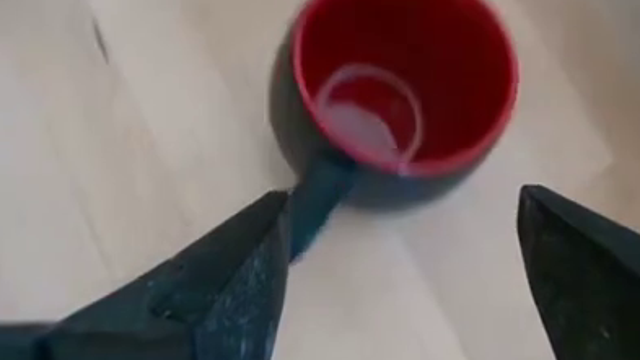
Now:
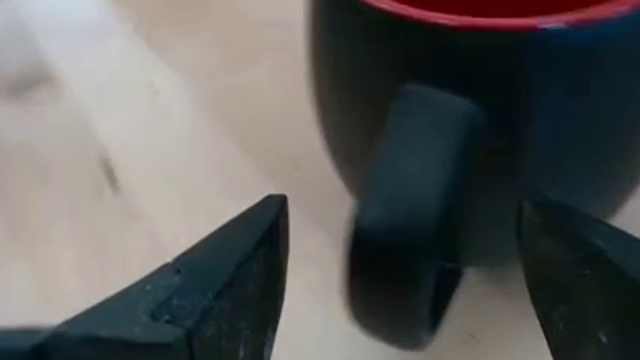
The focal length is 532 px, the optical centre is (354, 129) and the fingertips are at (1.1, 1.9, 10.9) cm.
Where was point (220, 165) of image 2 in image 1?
[188, 60]
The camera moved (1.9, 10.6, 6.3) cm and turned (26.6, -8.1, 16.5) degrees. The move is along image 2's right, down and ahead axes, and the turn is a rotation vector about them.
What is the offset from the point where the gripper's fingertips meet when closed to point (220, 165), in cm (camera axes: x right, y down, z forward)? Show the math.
Same point in image 1: (188, 60)
Lens distortion: small
With the camera's turn undone = (188, 60) rotated by (-26.6, 8.1, -16.5) degrees = (283, 352)
Shift in y = 352 - 165 = 187 px
Pixels from centre = 352 - 129 = 223 px
Depth = (focal length · move down - pixels from centre · move ahead) / shift = (532 · 10.6 - 223 · 6.3) / 187 = (5639.2 - 1404.9) / 187 = 4234.3 / 187 = 22.6 cm
Right of the camera = (x - centre x) · depth / focal length = (220 - 354) · 22.6 / 532 = -5.7 cm
Down from the camera = (y - centre y) · depth / focal length = (165 - 129) · 22.6 / 532 = 1.5 cm
Offset = (right, down, depth) - fingertips = (-5.7, 1.5, 22.6) - (1.1, 1.9, 10.9) = (-6.8, -0.4, 11.7) cm
Between the fingers? no
